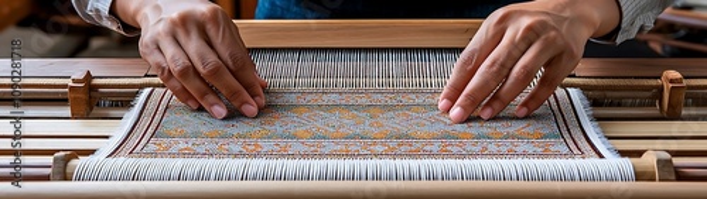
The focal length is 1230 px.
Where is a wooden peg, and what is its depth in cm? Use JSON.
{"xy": [672, 95], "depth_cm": 144.1}
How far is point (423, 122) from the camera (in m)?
1.394
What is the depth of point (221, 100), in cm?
143.5
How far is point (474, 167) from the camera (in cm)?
119.1
